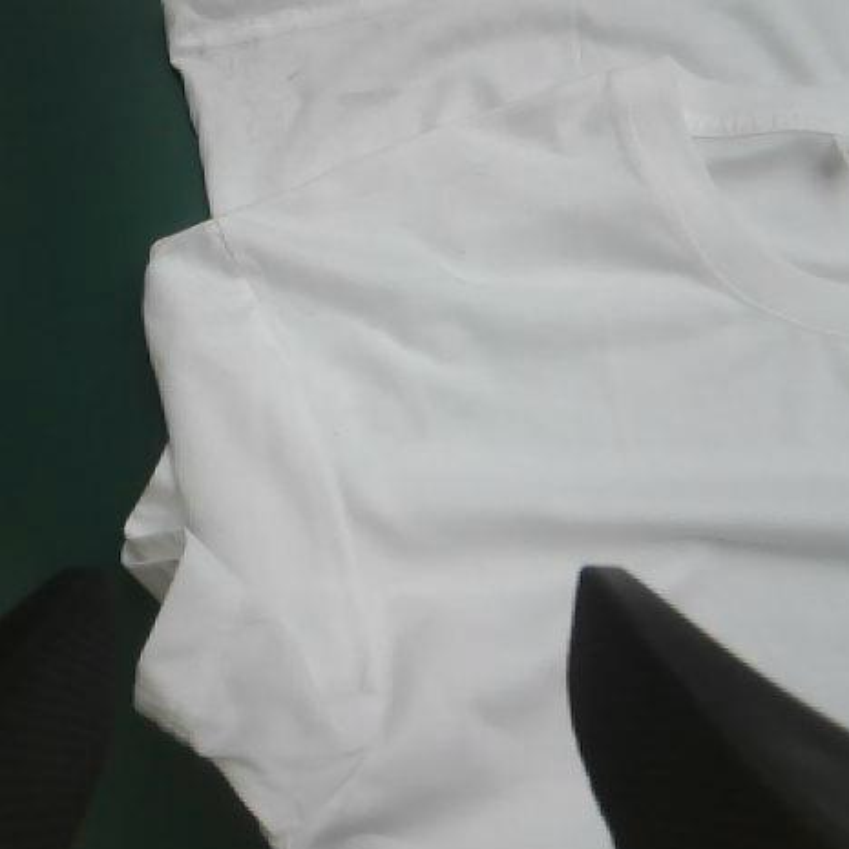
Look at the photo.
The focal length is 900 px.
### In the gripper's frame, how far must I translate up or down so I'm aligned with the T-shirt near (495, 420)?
The gripper should go 5.3 cm down.

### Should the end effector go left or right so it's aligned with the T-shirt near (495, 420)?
For the T-shirt near (495, 420), it's right.

